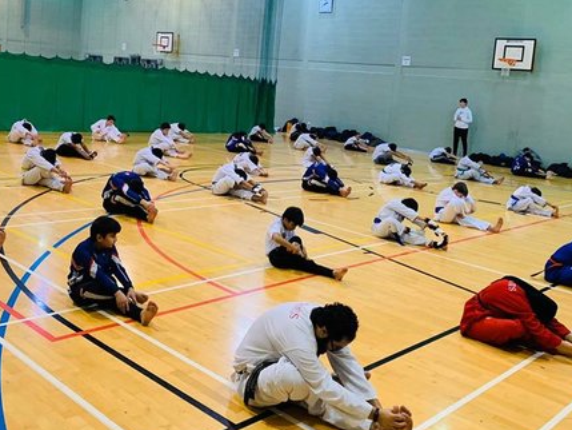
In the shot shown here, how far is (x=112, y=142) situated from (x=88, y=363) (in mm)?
18200

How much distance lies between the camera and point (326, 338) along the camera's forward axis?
464 cm

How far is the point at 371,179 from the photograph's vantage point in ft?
63.1

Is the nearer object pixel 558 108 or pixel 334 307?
pixel 334 307

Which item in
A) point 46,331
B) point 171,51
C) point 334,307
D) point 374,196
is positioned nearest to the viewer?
point 334,307

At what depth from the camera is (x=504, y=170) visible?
24.5 m

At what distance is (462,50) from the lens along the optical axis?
26.5 m

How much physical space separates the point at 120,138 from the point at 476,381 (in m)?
18.8

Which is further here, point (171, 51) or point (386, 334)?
point (171, 51)

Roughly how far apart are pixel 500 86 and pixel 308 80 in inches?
391

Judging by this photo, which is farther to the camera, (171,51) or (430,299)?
(171,51)

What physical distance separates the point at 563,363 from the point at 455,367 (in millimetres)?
1170

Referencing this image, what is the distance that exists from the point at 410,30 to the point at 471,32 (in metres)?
2.85

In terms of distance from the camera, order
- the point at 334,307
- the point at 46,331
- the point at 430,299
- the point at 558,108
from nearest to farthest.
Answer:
the point at 334,307 → the point at 46,331 → the point at 430,299 → the point at 558,108

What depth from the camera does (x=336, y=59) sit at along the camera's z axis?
102ft

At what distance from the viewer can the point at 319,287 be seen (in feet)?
27.7

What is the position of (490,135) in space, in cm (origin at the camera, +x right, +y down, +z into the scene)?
(779, -303, 2594)

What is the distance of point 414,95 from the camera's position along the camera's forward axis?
2825 cm

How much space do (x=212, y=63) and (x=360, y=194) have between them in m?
20.5

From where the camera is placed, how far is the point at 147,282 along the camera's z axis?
8.08 meters

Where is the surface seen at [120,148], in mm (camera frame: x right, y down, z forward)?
(-5157, -2061, 21469)

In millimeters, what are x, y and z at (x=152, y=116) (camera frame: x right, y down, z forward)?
(-5229, -3848, 26962)

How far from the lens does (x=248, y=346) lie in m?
5.13
